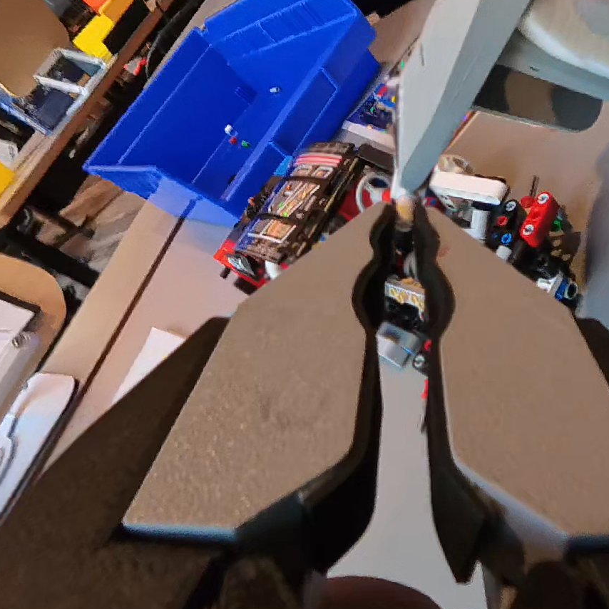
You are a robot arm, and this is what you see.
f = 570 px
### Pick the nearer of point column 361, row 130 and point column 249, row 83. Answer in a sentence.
When point column 361, row 130 and point column 249, row 83 are compared by distance to the camera, the closer is point column 361, row 130.

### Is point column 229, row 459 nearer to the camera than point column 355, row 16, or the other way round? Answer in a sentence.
Looking at point column 355, row 16 and point column 229, row 459, the camera sits closer to point column 229, row 459.

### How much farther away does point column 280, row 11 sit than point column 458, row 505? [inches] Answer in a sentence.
From the viewpoint, point column 280, row 11 is farther than point column 458, row 505 by approximately 18.3 in.

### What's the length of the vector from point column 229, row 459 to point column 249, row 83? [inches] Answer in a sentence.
Measured point to point, point column 229, row 459 and point column 249, row 83 are 27.8 in apart.

